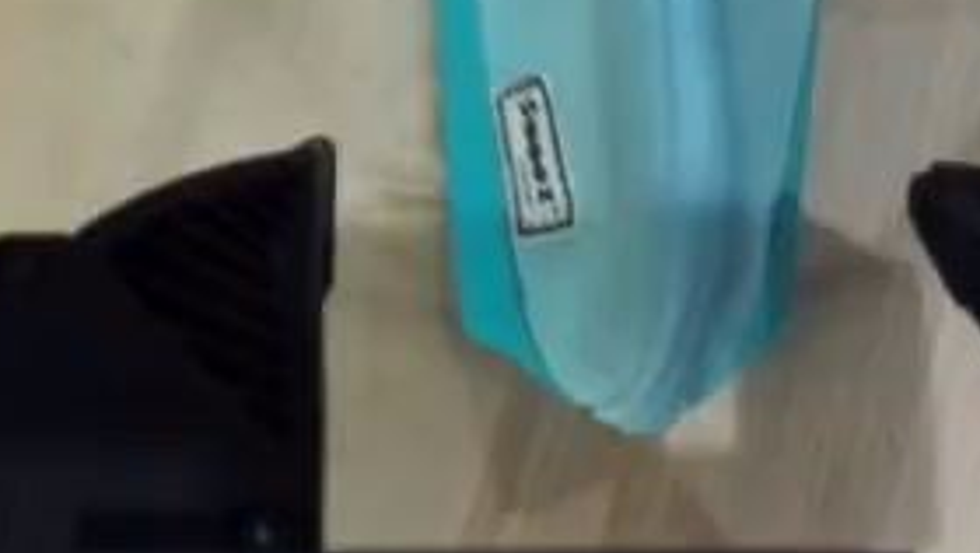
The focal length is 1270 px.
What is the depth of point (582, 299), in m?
0.254
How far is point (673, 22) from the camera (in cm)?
23.4
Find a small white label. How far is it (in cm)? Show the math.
Pixel: (540, 190)
Endpoints: (518, 83), (548, 234)
Size in the image = sqrt((548 - 518)^2 + (234 - 83)^2) = 154 px
Real size ≈ 3.3 cm
Depth = focal length * real size / size in the image = 1270 * 3.3 / 154 = 27.2 cm
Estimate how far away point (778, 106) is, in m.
0.250
